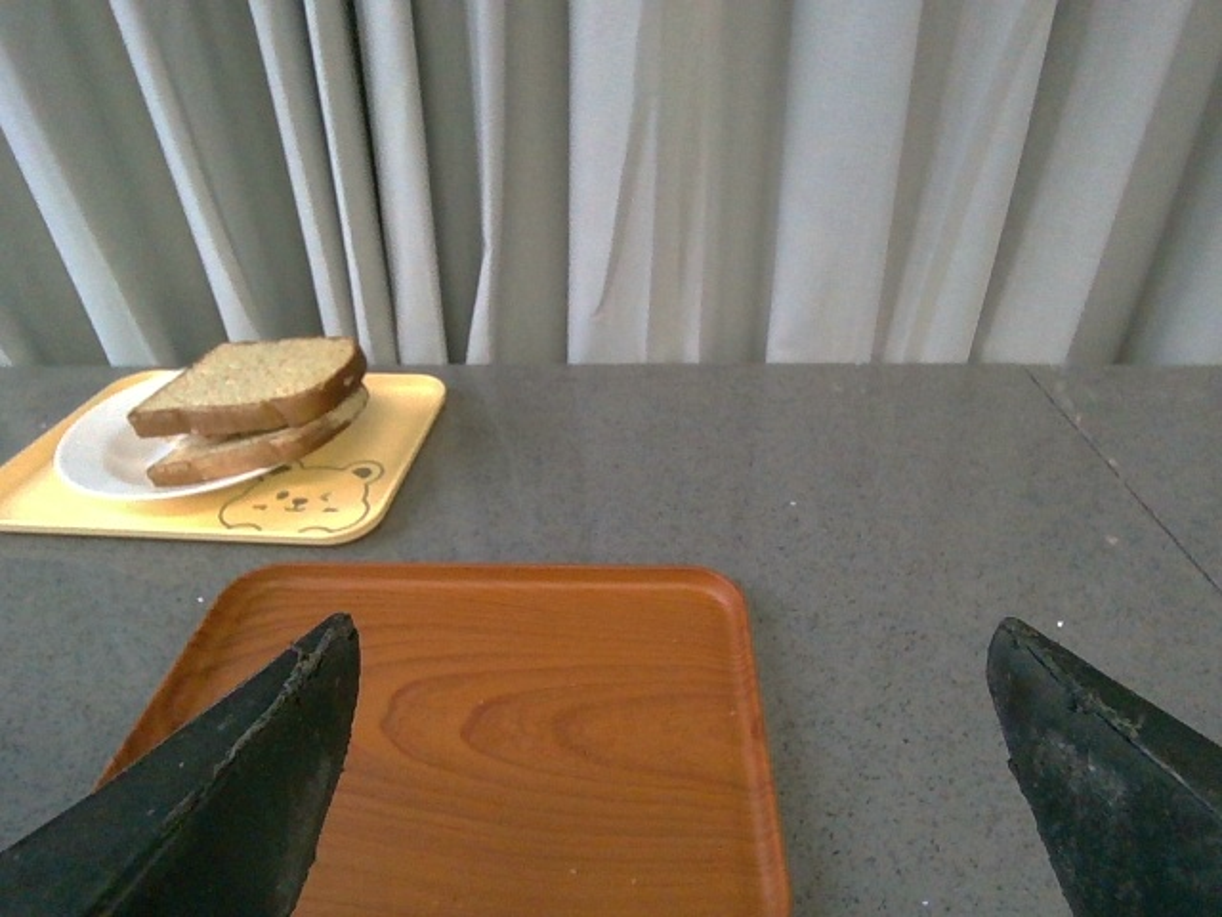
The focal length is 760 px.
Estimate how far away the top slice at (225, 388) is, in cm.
53.7
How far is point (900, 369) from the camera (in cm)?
69.5
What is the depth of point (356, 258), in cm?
65.7
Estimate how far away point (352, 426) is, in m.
0.624
